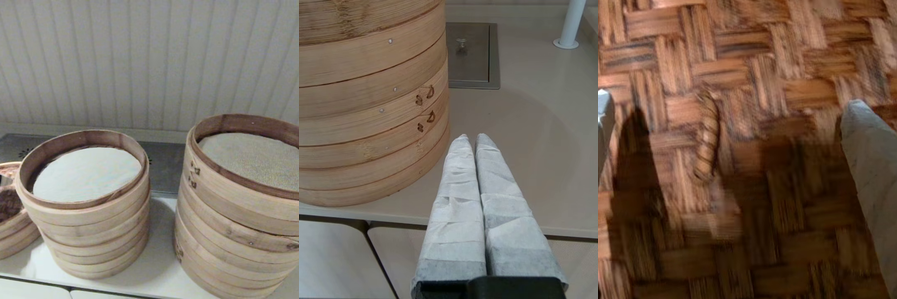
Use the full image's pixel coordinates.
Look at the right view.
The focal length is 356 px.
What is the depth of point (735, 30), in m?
0.16
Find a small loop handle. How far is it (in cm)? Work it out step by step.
Location: (707, 139)
Opposite edges: (704, 184), (709, 92)
Size in pixels = sqrt((709 - 704)^2 + (184 - 92)^2) = 92 px
Real size: about 4.0 cm
Distance = focal length * real size / size in pixels = 356 * 4.0 / 92 = 15.5 cm
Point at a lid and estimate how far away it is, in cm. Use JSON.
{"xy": [699, 2], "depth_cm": 16.3}
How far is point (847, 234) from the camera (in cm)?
15.1
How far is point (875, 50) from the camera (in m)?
0.16
